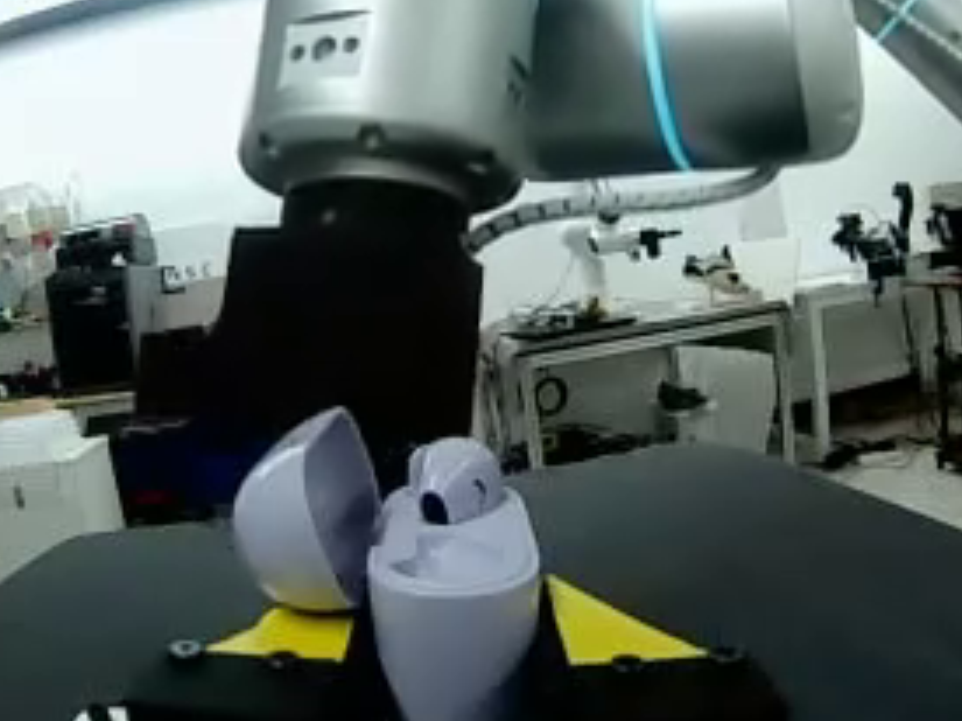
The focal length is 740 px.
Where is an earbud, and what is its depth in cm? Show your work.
Pixel: (453, 474)
Endpoints: (411, 481), (501, 481)
Span in pixels = 501 - 411 = 90 px
Actual span ≈ 1.5 cm
Distance = focal length × actual span / span in pixels = 740 × 1.5 / 90 = 12.3 cm
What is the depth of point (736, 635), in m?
0.332
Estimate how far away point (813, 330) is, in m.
2.767
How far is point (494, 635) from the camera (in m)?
0.095
